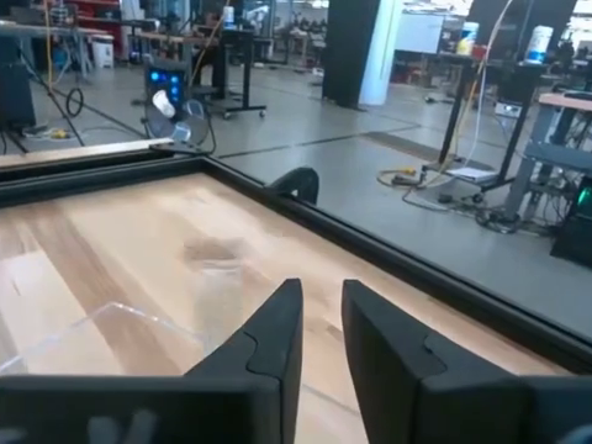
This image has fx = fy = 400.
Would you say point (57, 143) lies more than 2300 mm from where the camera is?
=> yes
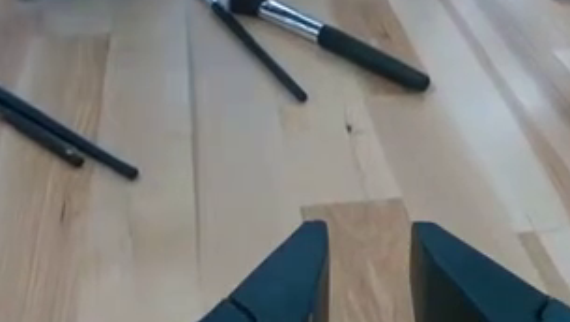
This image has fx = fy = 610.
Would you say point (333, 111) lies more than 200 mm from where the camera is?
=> yes
